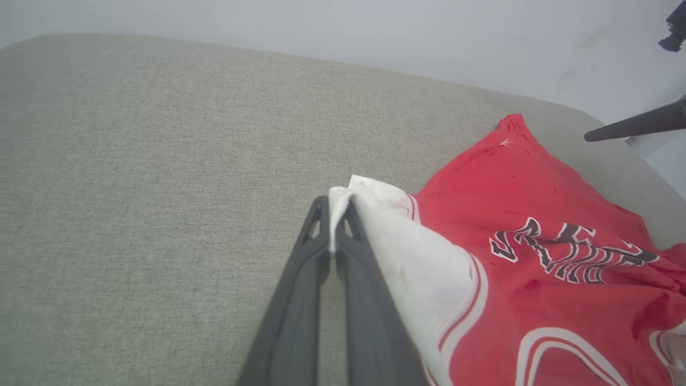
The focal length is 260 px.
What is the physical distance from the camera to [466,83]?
662 millimetres

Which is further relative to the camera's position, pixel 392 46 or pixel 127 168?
pixel 392 46

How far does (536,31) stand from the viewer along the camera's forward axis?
0.57 metres

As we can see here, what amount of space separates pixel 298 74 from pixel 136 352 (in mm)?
336

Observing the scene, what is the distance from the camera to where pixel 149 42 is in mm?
343

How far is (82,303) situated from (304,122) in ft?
0.76

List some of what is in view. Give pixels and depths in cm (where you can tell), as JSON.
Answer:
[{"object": "pale wall", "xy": [375, 32], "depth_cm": 54.3}, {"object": "white sleeve", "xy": [386, 236]}]

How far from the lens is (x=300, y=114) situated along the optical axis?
0.30 m

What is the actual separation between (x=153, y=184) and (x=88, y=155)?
66 mm

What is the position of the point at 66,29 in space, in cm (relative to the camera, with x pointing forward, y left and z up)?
(46.4, 52.6, 29.8)

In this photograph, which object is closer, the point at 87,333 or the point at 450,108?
the point at 87,333

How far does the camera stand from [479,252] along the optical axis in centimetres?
22.8

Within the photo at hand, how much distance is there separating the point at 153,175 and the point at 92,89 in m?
0.15

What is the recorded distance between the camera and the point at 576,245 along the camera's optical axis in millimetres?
233

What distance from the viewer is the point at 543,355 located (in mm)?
192

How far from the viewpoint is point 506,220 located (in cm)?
24.6

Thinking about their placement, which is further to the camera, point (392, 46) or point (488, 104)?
point (392, 46)

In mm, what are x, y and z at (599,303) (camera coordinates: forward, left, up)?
(227, -238, -109)
